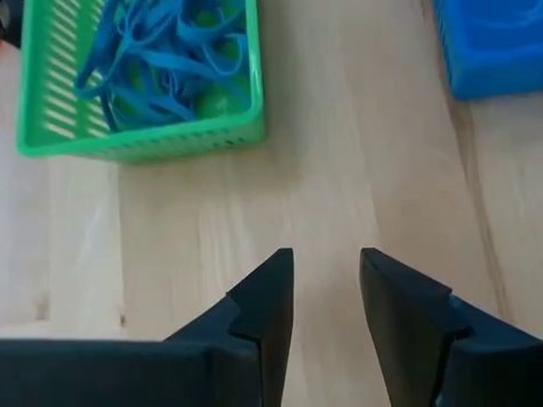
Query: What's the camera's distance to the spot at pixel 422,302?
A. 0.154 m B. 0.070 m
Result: B
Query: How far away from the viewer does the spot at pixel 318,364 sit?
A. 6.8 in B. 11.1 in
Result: A
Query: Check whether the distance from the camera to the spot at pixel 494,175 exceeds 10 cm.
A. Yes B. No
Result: A
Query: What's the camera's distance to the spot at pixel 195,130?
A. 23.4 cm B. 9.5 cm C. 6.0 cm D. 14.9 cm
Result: D
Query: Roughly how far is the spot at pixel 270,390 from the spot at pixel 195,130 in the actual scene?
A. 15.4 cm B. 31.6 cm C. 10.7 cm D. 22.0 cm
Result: C
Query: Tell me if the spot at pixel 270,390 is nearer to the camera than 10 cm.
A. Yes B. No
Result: A
